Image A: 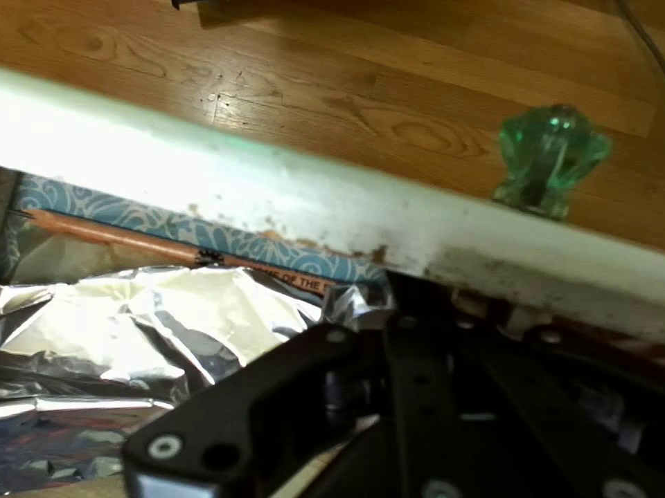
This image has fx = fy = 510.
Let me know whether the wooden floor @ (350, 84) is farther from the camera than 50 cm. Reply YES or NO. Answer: YES
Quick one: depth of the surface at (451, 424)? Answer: 8.6 cm
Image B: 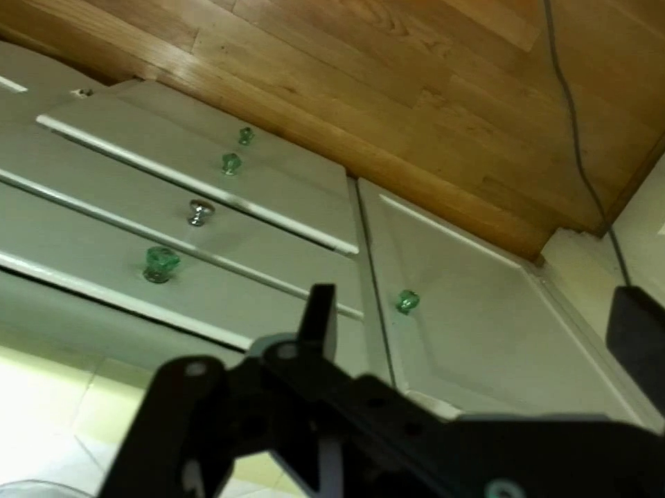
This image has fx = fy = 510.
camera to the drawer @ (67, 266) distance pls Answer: 46.2 cm
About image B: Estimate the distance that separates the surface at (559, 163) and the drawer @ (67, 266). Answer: 108.3 cm
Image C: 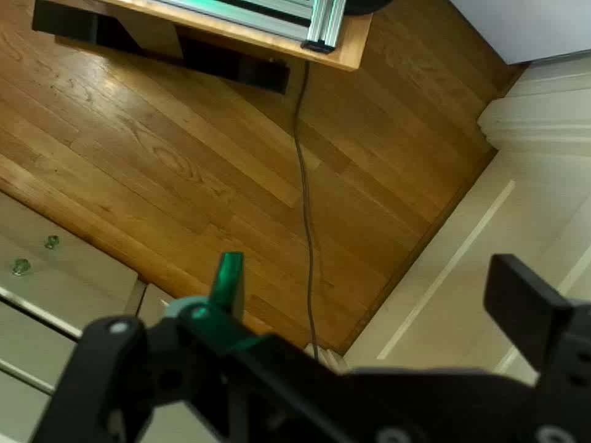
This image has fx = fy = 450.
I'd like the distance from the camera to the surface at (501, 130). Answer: 134.7 cm
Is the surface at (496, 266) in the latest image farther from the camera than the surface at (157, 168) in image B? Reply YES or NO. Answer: NO
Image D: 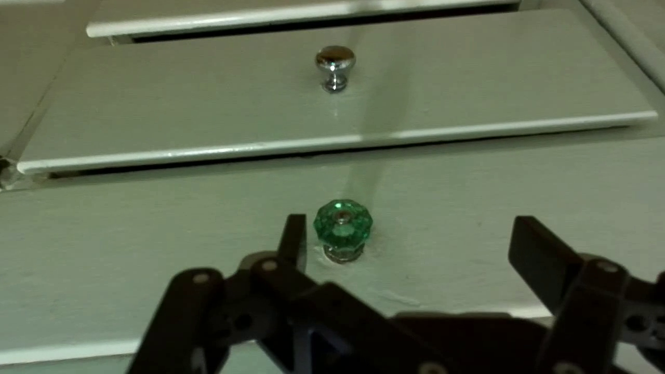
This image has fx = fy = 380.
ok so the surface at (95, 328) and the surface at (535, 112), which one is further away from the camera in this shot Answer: the surface at (535, 112)
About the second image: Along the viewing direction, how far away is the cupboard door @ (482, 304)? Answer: 84.5 cm
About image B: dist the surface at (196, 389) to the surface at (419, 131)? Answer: 111.1 cm
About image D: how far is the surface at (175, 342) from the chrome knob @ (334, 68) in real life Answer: 23.0 cm
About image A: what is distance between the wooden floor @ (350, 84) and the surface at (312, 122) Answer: 8.5 cm
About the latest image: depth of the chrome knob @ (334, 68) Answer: 27.7 cm
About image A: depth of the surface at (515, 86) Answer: 83.9 cm
